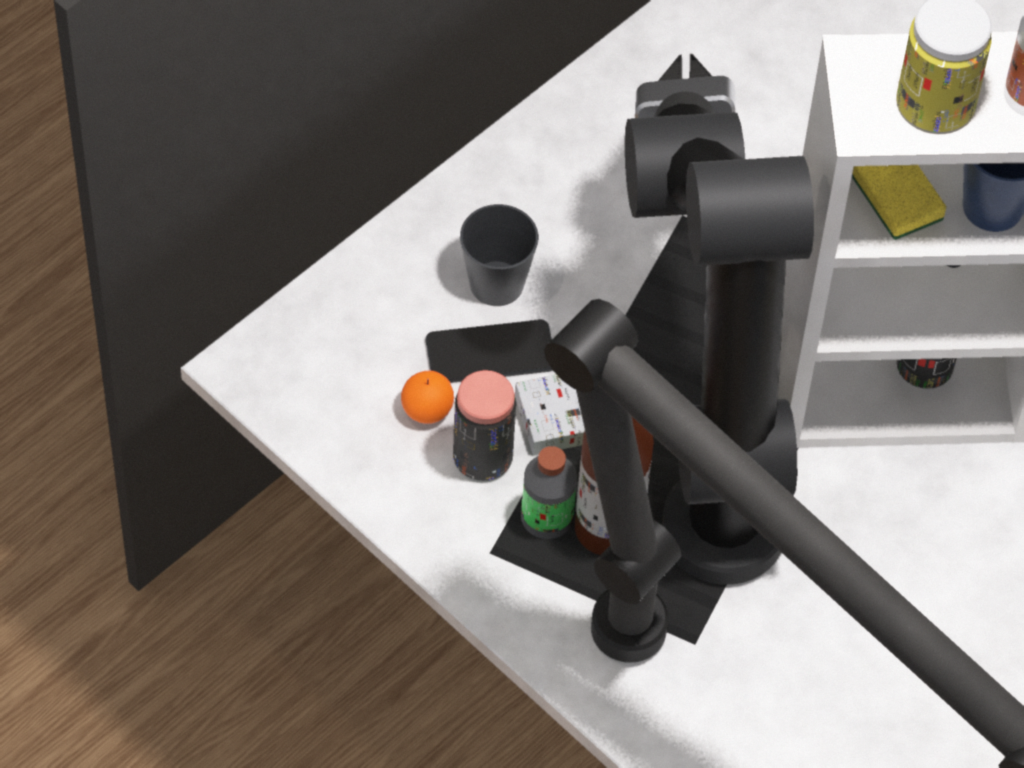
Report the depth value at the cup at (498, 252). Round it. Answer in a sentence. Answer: It's 4.1 metres away.
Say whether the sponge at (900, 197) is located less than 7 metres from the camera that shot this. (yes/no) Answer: yes
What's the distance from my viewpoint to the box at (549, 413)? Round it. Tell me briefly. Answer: Roughly 3.9 metres from the viewpoint.
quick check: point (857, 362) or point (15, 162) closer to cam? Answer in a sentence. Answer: That would be point (857, 362).
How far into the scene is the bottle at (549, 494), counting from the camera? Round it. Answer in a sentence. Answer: The camera is 3.8 metres from the bottle at (549, 494).
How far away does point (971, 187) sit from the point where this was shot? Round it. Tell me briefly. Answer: Roughly 3.6 metres from the viewpoint.
